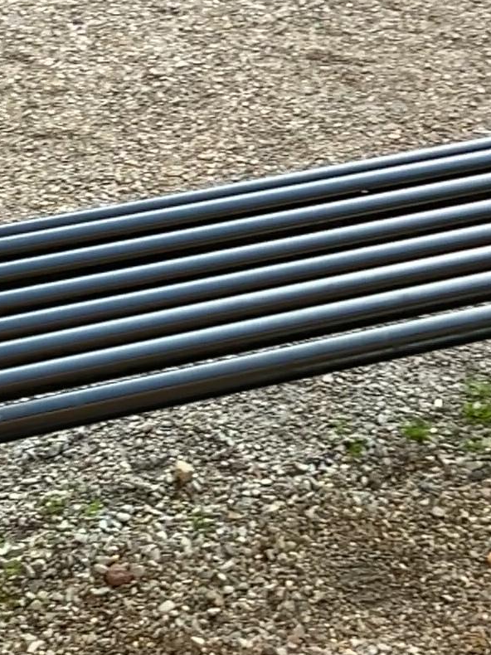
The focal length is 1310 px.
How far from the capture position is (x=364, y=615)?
2.01 m

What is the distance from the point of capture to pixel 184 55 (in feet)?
12.1

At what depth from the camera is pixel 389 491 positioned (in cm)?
224

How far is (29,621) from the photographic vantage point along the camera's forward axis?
202 centimetres

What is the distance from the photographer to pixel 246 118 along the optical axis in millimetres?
3389

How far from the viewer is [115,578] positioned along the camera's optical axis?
209 centimetres

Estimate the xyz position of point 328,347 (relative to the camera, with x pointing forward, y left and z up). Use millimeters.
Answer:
(1788, -111, -28)

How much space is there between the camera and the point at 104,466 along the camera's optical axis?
2.29 m

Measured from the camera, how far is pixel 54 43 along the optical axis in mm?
3793

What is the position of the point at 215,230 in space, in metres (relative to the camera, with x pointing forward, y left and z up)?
(2.05, 0.05, 0.15)

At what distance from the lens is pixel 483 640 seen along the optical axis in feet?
6.46
